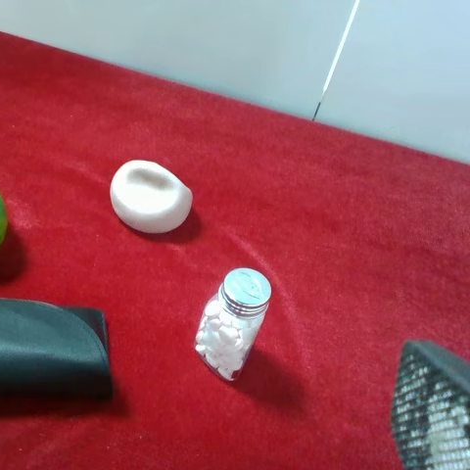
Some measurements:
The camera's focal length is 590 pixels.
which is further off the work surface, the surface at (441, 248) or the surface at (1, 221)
the surface at (1, 221)

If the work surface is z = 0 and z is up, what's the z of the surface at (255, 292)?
~8.4 cm

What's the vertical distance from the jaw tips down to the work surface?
~26.9 cm

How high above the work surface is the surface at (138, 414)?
~0.0 cm

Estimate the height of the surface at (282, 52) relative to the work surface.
~5.5 cm

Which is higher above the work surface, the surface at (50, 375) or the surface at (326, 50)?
the surface at (326, 50)

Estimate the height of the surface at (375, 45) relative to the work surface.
~8.6 cm

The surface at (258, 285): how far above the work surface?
~8.3 cm

